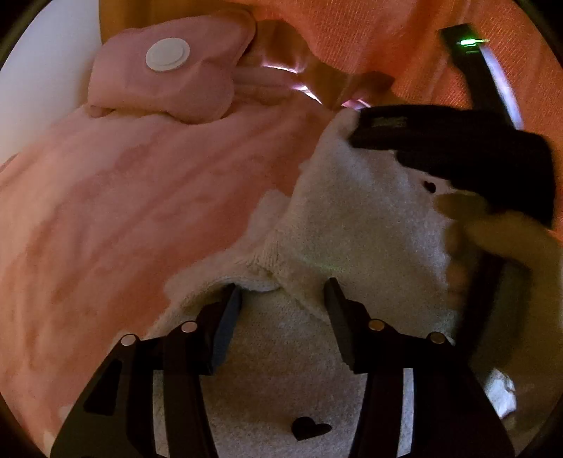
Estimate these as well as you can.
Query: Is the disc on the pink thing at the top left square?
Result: No, the white disc there is round.
Query: distance between the small white fleece garment at (x=352, y=218) and the surface at (x=278, y=138)? Measure in centimeters.
Result: 11.7
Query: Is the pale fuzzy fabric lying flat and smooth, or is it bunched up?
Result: It's bunched up, with raised folds.
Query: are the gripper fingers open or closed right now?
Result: Open, fingers apart
